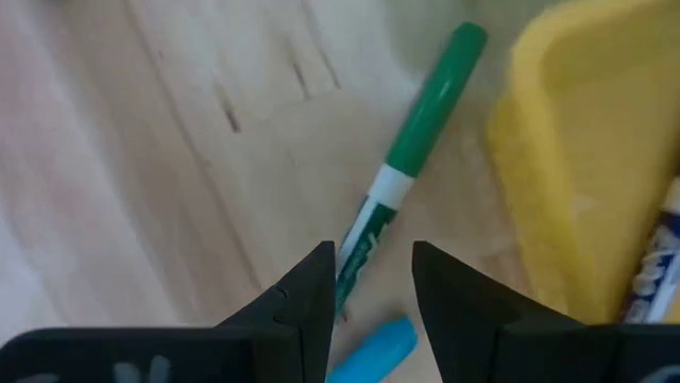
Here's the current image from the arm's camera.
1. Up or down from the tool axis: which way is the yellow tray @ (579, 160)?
The gripper should go up.
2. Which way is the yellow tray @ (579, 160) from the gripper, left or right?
Confirmed: right.
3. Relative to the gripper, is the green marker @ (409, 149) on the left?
Nope
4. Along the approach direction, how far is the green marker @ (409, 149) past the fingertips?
About 1.0 cm.
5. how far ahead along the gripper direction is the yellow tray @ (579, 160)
About 1.0 cm, forward only.
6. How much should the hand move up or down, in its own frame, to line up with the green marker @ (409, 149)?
The gripper should go 3.1 cm up.
